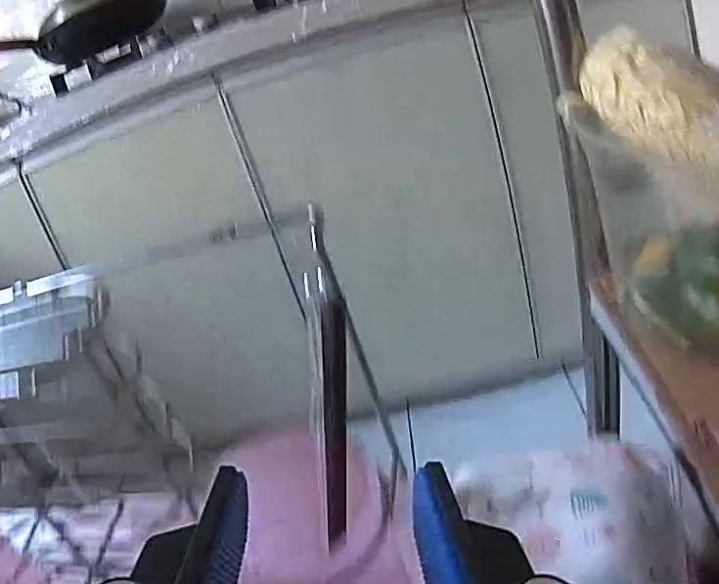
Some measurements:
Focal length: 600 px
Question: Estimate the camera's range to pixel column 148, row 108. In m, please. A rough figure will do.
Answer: Close to 0.89 meters.

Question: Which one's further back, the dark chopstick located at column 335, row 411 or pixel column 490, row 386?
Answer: Pixel column 490, row 386.

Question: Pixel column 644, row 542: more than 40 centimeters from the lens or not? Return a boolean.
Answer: false

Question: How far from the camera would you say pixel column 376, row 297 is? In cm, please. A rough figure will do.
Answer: 106 centimeters.

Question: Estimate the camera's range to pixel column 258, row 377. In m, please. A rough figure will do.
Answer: 1.14 meters, roughly.

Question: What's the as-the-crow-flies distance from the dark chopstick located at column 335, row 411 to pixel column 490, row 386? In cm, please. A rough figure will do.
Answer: ~103 centimeters

